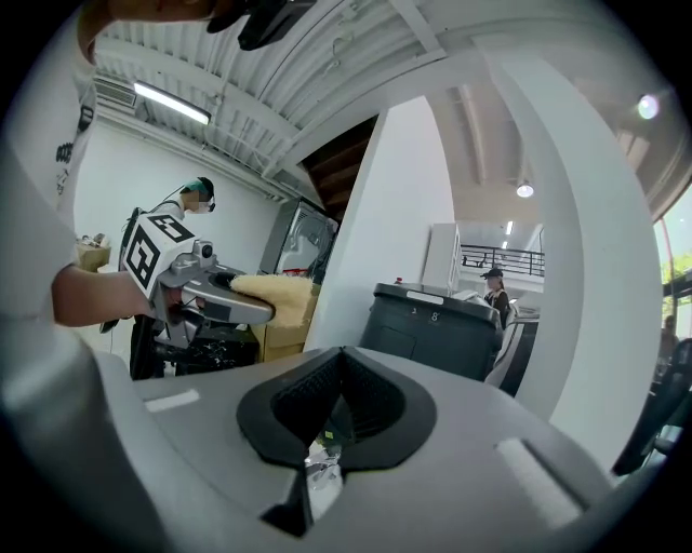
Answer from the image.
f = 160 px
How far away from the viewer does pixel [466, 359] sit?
About 43cm.
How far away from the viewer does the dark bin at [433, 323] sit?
About 52cm.
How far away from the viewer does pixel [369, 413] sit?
About 8cm.
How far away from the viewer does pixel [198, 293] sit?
About 13cm.
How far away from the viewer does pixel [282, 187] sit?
About 261cm.
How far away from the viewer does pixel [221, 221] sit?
About 252cm.
